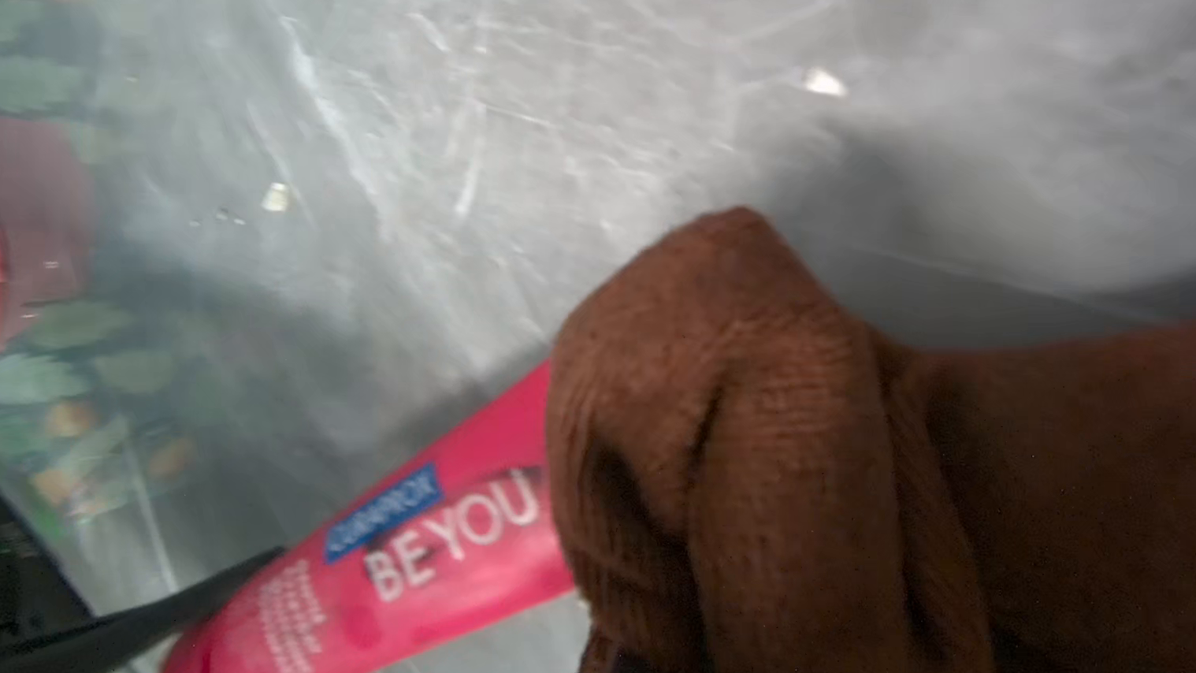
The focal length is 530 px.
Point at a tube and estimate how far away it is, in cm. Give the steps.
Location: (442, 552)
Edge pixels: (337, 517), (431, 646)
Span in the image = √((431 − 337)² + (646 − 517)²) = 160 px
Physical span ≈ 3.4 cm
Distance = focal length × physical span / span in the image = 530 × 3.4 / 160 = 11.3 cm
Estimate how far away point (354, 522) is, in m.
0.115
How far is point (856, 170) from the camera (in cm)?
9.0
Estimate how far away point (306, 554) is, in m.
0.122
